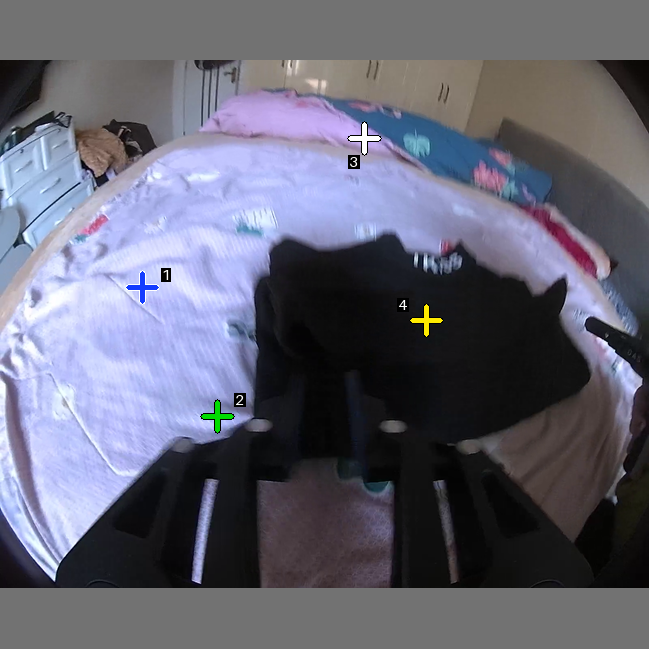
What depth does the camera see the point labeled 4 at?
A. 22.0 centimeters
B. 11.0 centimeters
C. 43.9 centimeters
A.
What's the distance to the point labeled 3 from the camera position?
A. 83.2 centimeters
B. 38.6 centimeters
A.
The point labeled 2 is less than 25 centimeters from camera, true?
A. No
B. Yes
B.
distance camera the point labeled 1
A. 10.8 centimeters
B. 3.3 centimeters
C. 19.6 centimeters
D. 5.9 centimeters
C.
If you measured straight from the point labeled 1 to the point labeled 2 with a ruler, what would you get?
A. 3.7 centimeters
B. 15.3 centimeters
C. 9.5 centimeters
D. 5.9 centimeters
B.
